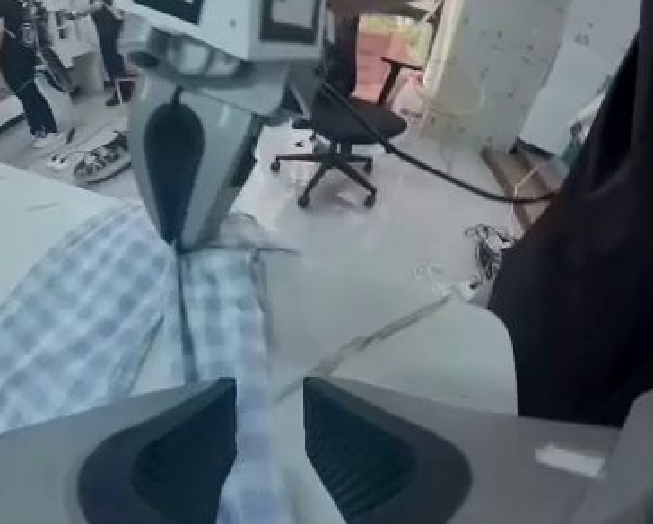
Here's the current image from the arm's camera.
distance camera the spot at pixel (103,368)
1) 11.8 cm
2) 25.4 cm
Answer: 1)
How far is it from the spot at pixel (87,140) over to the shirt at pixel (244,390)?
1) 55.3 cm
2) 265.3 cm
3) 580.9 cm
4) 121.2 cm
Answer: 2)
For my depth test, please say which of the spot at pixel (87,140) and the shirt at pixel (244,390) is the farther object.
1) the shirt at pixel (244,390)
2) the spot at pixel (87,140)
Answer: 2)
What depth does the camera see the spot at pixel (237,124) at?
1) 6.9 cm
2) 12.2 cm
Answer: 2)
What's the length of the vector from the spot at pixel (458,397) to the spot at pixel (237,124)?
1) 62.5 cm
2) 20.5 cm
3) 11.7 cm
4) 35.8 cm
Answer: 2)
